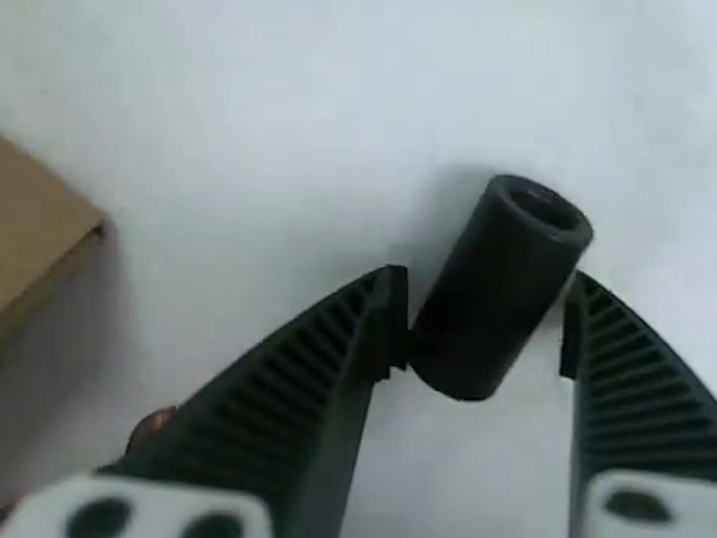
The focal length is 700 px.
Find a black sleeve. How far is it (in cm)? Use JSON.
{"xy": [498, 288], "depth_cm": 11.3}
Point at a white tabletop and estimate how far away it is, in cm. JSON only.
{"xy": [683, 6], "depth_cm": 10.3}
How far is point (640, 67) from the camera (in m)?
0.106
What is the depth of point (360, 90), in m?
0.110
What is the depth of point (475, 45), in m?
0.106
